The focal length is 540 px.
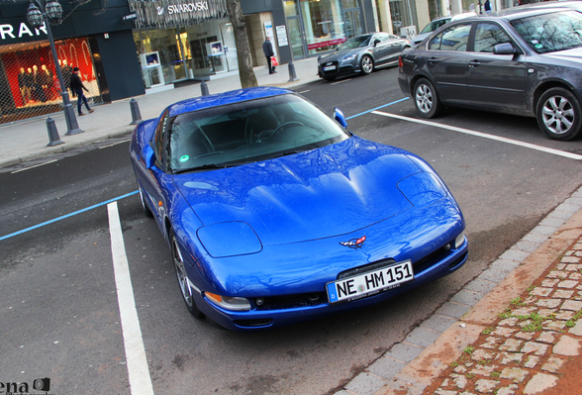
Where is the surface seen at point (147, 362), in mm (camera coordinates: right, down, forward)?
(-915, 1057, 3453)

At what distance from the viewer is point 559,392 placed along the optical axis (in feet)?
8.47

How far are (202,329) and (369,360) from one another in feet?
4.14

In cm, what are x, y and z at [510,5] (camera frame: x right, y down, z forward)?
(2135, -1870, 5210)

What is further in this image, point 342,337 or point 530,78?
point 530,78

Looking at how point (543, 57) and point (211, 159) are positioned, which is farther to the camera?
point (543, 57)

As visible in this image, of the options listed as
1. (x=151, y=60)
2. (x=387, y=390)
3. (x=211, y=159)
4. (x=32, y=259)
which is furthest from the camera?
(x=151, y=60)

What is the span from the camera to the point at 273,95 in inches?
206

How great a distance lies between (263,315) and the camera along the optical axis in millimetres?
3191

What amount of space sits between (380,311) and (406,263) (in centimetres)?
58

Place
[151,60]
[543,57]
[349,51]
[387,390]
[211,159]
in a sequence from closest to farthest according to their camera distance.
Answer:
[387,390], [211,159], [543,57], [349,51], [151,60]

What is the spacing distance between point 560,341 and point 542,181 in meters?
3.24

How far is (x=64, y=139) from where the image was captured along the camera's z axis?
14.9m

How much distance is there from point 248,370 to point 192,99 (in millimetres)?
3318

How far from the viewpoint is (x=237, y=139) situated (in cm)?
476

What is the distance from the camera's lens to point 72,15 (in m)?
22.7

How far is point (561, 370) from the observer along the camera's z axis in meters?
2.73

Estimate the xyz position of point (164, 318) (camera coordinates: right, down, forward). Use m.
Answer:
(-0.94, 0.90, 4.01)

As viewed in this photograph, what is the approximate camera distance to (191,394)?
10.1 feet

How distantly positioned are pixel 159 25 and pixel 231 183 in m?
23.6

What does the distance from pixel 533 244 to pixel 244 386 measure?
2643mm

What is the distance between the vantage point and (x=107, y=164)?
1041 centimetres

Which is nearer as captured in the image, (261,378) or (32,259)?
(261,378)
